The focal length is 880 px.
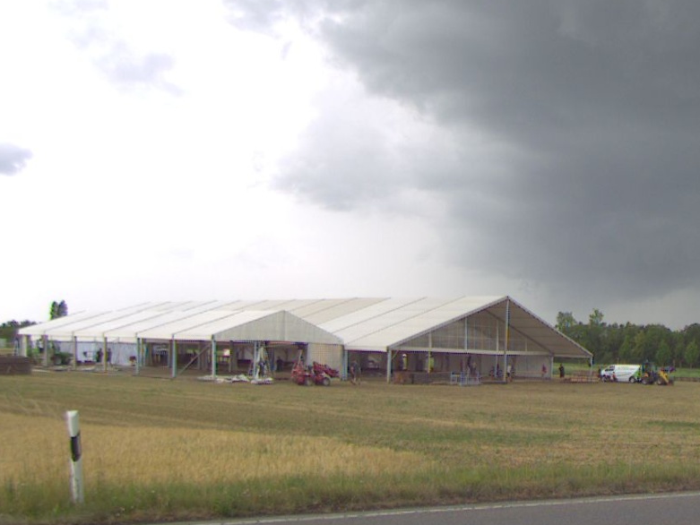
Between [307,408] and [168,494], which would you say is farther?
[307,408]

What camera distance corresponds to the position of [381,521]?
27.3ft

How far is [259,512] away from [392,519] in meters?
1.37

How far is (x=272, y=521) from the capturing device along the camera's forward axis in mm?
8431

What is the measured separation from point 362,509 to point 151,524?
81.7 inches

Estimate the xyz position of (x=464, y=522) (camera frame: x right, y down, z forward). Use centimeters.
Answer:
(109, 240, 824)

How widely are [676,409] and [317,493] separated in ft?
115

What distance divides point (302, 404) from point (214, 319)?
3181cm

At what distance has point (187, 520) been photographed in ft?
27.7

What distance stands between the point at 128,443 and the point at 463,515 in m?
9.02

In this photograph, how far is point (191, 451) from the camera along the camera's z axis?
15.1 m

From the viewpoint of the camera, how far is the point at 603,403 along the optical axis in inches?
1707

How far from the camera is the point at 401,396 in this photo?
4494 centimetres

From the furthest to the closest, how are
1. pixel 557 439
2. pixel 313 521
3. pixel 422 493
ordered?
pixel 557 439 → pixel 422 493 → pixel 313 521

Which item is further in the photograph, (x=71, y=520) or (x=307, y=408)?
(x=307, y=408)

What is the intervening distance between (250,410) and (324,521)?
25.2 meters

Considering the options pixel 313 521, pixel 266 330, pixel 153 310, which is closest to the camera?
pixel 313 521

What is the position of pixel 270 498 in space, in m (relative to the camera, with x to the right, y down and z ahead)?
(-0.84, 2.42, 9.46)

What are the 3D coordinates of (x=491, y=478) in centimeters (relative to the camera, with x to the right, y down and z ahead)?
(174, 256, 1063)

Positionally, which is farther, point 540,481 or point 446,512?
point 540,481

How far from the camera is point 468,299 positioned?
78221 mm

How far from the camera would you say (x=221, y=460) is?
46.6 ft

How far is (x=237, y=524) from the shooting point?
8.20 m
